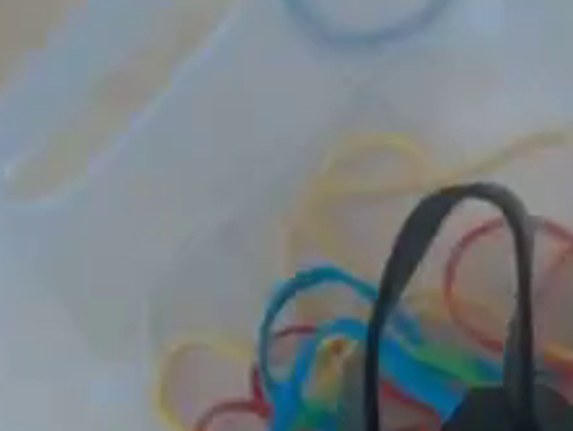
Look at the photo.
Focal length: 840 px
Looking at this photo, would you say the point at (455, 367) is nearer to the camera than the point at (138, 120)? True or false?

True.

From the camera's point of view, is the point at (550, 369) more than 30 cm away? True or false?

False.

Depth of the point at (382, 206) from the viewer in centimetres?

20.6

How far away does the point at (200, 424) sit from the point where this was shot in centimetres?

21.8

